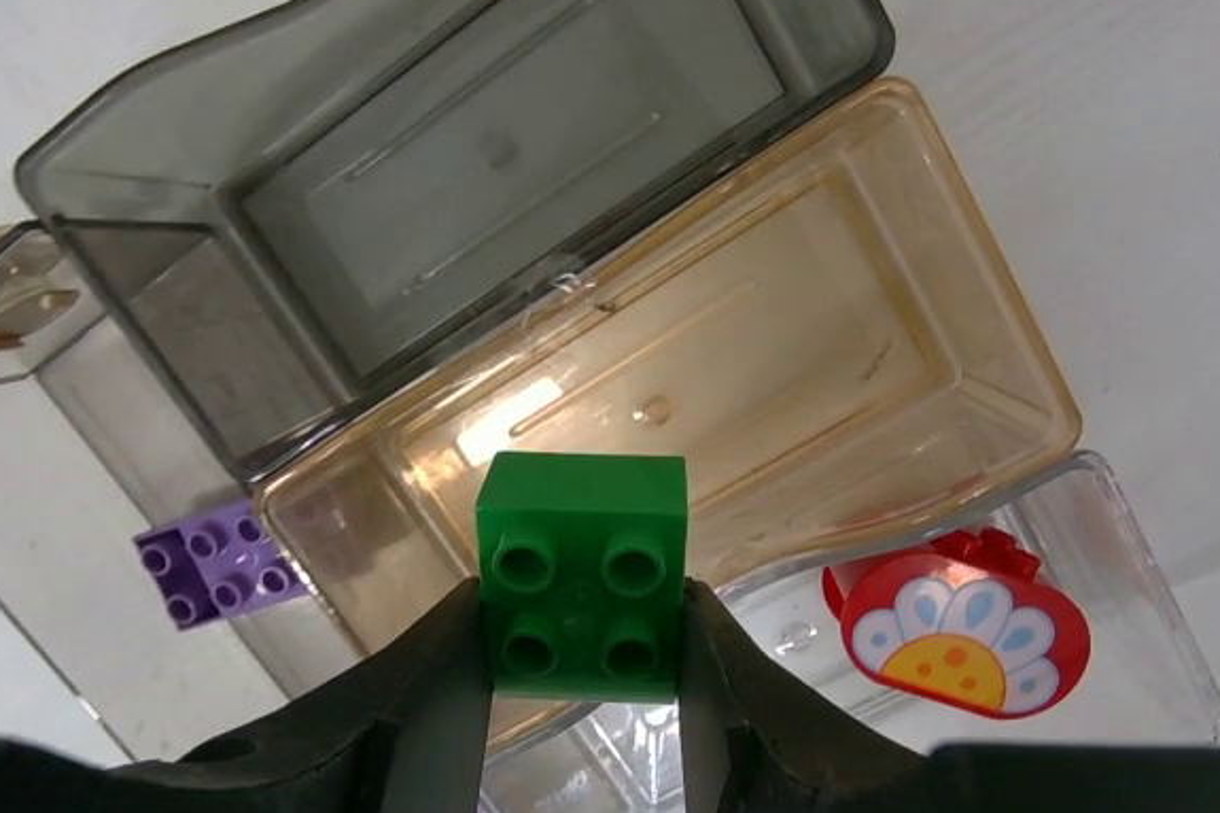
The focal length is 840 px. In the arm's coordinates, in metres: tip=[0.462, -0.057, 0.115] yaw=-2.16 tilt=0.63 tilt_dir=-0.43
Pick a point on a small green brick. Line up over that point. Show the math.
Small green brick: pixel (582, 535)
Where the gripper would land: (584, 599)
Offset right in the image ≈ 0.003 m
Offset up in the image ≈ 0.017 m
Image right, in the arm's axes = (cos(yaw), sin(yaw)) = (cos(-2.16), sin(-2.16)) = (-0.556, -0.831)
Image up, in the arm's axes = (-sin(yaw), cos(yaw)) = (0.831, -0.556)
Move = offset right * image right + offset up * image up = 0.003 * (-0.556, -0.831) + 0.017 * (0.831, -0.556) = (0.012, -0.012) m
Target = tip + move = (0.462, -0.057) + (0.012, -0.012) = (0.474, -0.069) m
Length of the move = sqrt(0.012^2 + (-0.012)^2) = 0.017 m
Lined up to begin with (within 0.02 m)? 0.017 < 0.02, so yes
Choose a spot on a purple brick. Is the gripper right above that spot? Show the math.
Purple brick: pixel (213, 563)
Where the gripper would land: (584, 599)
Offset right in the image ≈ -0.121 m
Offset up in the image ≈ -0.023 m (measured parallel to the ground, though from here the point appears above the landing spot)
Image right, in the arm's axes = (cos(yaw), sin(yaw)) = (cos(-2.16), sin(-2.16)) = (-0.556, -0.831)
Image up, in the arm's axes = (-sin(yaw), cos(yaw)) = (0.831, -0.556)
Move = offset right * image right + offset up * image up = -0.121 * (-0.556, -0.831) + (-0.023) * (0.831, -0.556) = (0.048, 0.113) m
Target = tip + move = (0.462, -0.057) + (0.048, 0.113) = (0.510, 0.056) m
Length of the move = sqrt(0.048^2 + 0.113^2) = 0.123 m
Lined up (within 0.02 m)? 0.123 >= 0.02, so no
